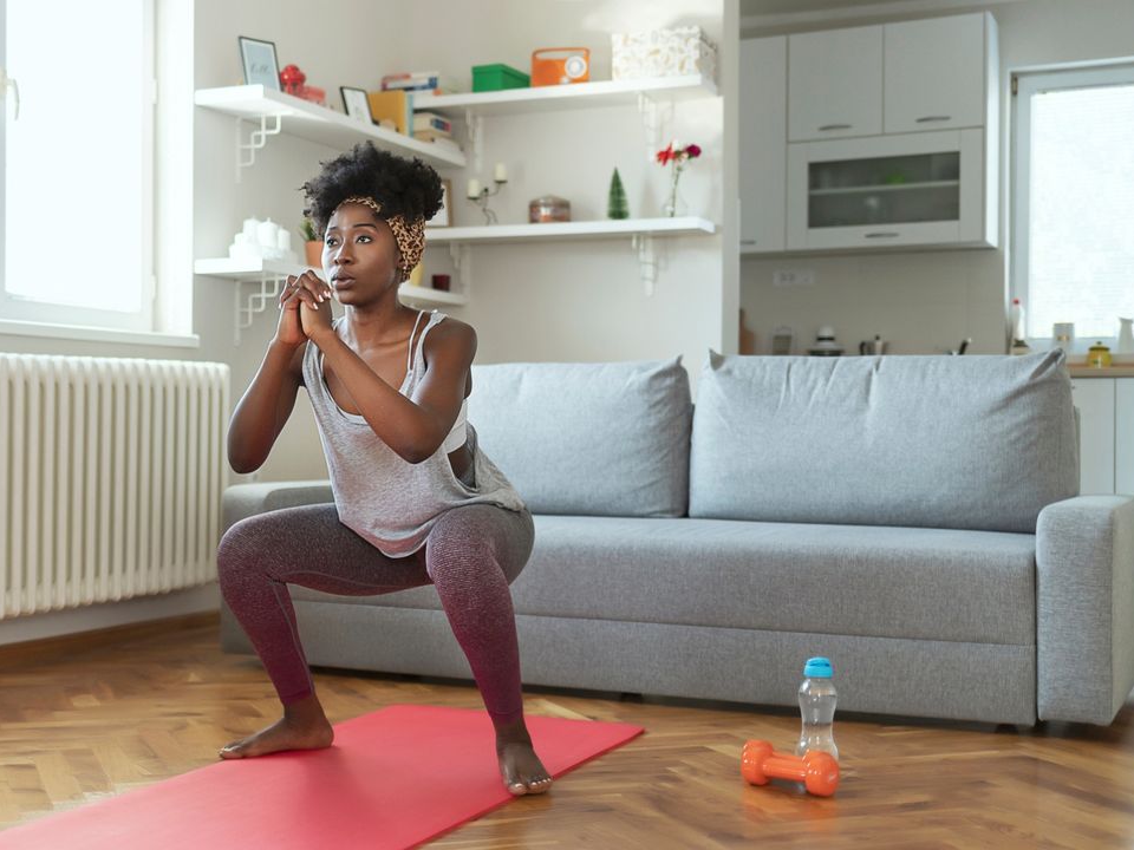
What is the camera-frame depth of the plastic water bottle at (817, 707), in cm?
255.7
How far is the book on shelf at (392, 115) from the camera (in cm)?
517.2
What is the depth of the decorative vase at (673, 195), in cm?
503.5
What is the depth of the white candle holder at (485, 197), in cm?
541.8
